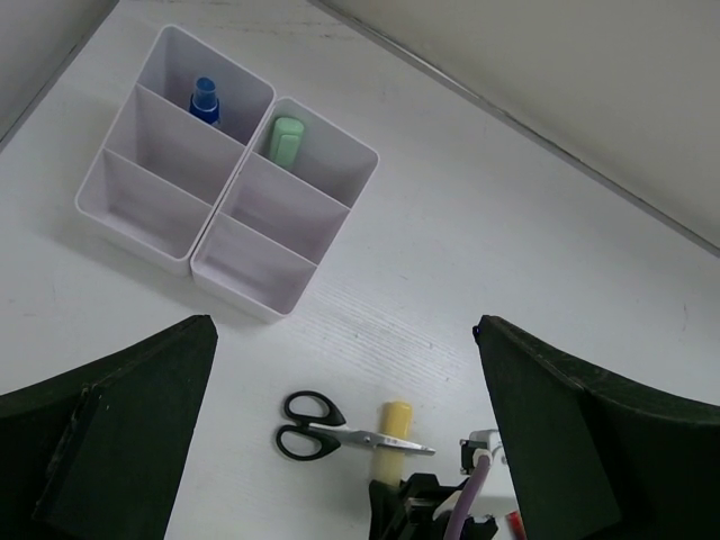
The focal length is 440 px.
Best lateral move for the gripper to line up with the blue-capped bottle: left.
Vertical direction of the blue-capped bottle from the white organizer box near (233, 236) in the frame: up
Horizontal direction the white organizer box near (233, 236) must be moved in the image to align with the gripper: right.
